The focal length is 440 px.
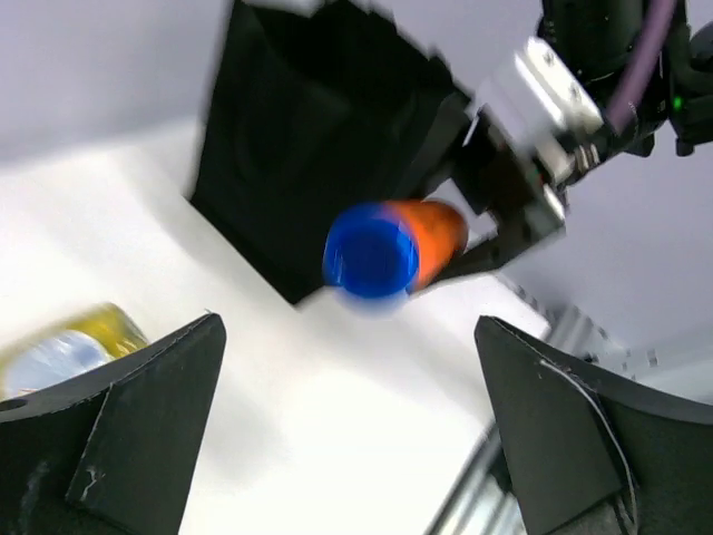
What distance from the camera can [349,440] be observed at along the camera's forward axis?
1.681 ft

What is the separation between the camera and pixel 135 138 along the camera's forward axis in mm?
706

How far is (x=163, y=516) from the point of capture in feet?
0.335

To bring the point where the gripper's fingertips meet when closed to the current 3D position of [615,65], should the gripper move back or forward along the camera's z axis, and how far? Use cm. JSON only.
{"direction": "forward", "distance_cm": 10.9}

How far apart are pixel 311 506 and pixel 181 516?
38.5 centimetres

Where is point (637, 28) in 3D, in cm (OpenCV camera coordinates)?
(16.2, -14.1, 24.9)

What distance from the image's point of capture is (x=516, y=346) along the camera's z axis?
11.7 centimetres

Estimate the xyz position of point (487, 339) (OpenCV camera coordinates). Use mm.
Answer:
(42, 22, 140)

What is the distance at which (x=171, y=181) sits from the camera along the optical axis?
674mm

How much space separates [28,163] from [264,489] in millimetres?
548

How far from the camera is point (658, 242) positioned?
0.688 m

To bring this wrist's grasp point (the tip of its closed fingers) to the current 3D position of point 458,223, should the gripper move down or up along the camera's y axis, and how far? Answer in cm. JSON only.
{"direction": "up", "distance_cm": 5.3}

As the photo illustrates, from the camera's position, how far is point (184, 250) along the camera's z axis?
602 mm

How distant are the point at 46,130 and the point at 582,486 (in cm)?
75.5

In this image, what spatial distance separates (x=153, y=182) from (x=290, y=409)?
0.407 metres

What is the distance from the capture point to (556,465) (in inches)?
3.66

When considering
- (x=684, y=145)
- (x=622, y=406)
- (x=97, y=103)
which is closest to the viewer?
(x=622, y=406)

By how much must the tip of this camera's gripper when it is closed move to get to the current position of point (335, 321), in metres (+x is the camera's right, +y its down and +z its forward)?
(-0.030, 0.051, 0.465)

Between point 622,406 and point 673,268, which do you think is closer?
point 622,406

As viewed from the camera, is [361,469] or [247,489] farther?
[361,469]

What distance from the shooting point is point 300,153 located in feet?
1.563

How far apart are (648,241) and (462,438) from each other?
1.466 ft

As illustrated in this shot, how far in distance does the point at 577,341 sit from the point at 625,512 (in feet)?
2.559

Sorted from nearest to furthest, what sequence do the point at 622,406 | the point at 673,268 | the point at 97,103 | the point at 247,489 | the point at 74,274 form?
the point at 622,406 < the point at 247,489 < the point at 74,274 < the point at 97,103 < the point at 673,268

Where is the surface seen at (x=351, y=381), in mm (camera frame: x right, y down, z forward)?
(-9, 142, 562)

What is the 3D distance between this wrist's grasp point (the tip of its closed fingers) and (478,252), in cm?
16.1
